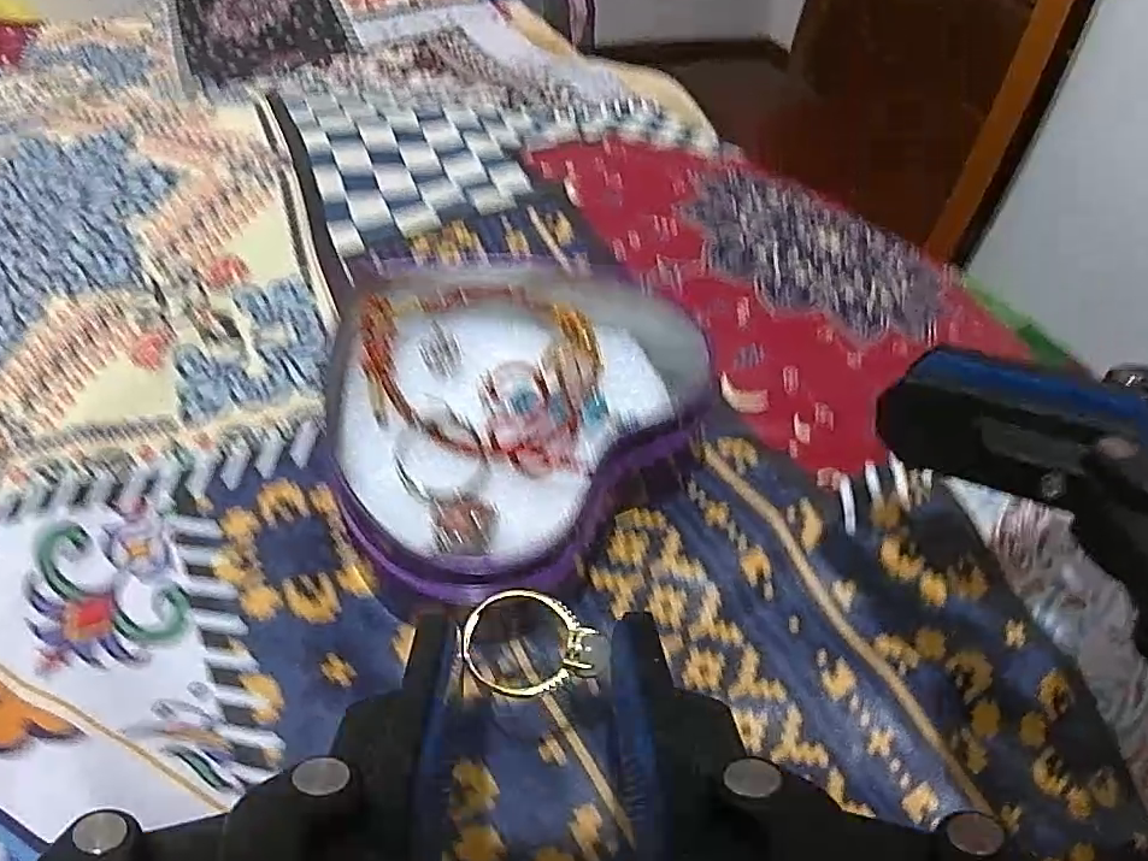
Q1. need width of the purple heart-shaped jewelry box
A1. 8.6cm

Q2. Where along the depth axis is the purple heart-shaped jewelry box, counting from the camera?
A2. 19.8cm from the camera.

